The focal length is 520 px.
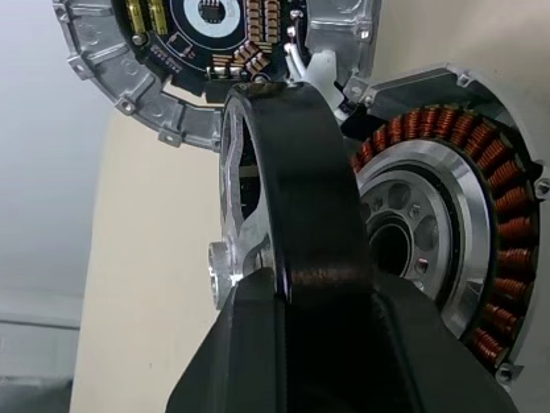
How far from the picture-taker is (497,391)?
2.51 inches

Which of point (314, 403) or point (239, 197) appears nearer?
point (314, 403)

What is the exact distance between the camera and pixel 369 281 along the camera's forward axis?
7.8 cm

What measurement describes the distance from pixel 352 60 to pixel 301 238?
0.08m

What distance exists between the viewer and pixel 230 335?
68 millimetres

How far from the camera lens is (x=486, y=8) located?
15.3 cm

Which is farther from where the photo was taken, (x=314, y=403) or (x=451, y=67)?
(x=451, y=67)

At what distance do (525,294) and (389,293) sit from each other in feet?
0.12

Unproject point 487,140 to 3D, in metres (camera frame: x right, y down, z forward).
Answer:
(0.046, -0.014, 0.116)

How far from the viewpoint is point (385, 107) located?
148mm

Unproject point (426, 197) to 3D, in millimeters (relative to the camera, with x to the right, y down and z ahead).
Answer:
(35, -2, 124)

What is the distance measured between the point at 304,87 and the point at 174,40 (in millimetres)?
64

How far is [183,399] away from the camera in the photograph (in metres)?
0.07

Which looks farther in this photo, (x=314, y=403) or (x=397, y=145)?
(x=397, y=145)

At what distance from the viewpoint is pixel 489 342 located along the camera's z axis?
104 mm

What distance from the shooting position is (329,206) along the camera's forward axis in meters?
0.08

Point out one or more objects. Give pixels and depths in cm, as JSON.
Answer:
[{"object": "lid", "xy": [209, 8], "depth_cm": 14.5}]

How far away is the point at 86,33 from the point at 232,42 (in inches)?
1.70
